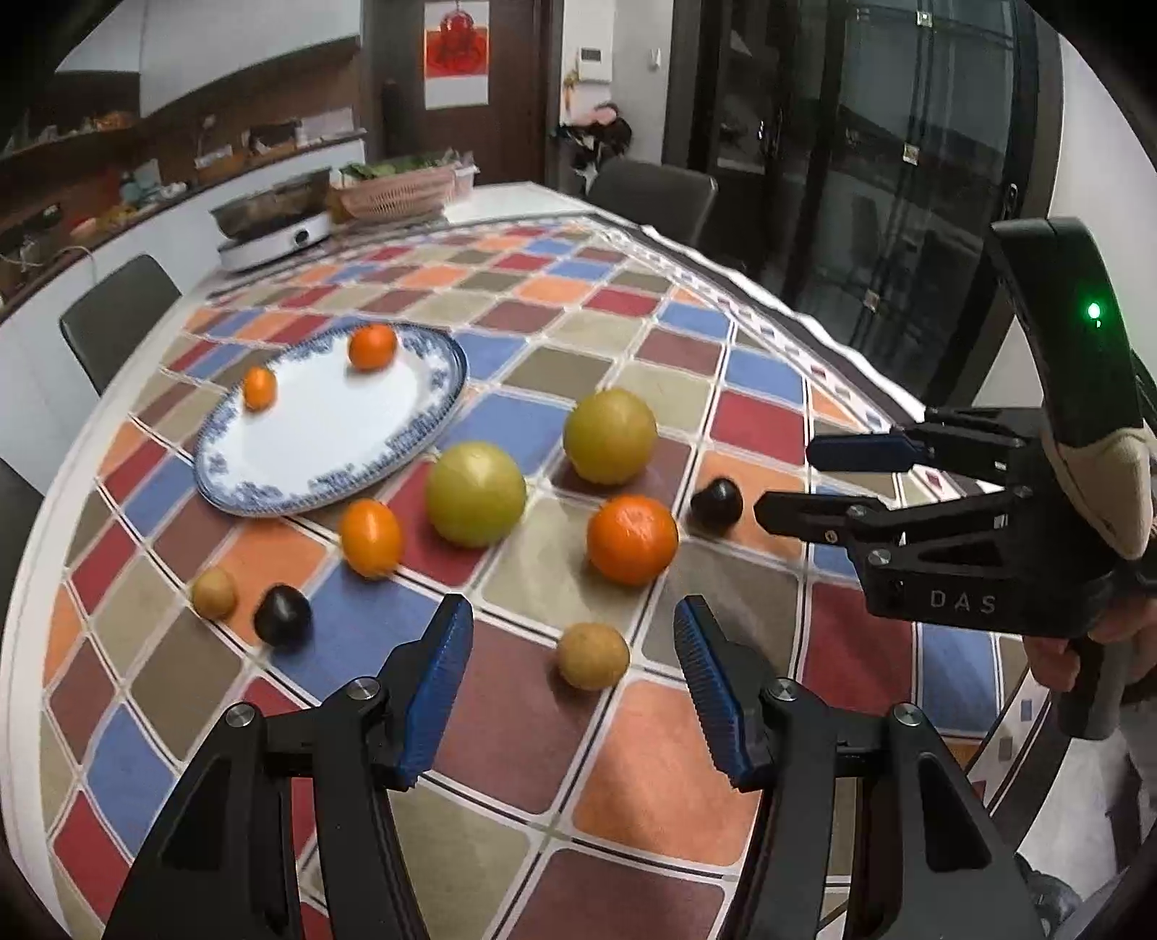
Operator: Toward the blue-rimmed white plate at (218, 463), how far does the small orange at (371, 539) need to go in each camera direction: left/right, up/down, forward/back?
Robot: left: 0.154 m, up: 0.040 m and forward: 0.051 m
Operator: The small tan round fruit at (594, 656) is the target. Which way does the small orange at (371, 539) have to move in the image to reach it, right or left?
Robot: right
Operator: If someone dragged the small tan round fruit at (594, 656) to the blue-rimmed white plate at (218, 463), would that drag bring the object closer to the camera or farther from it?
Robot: farther
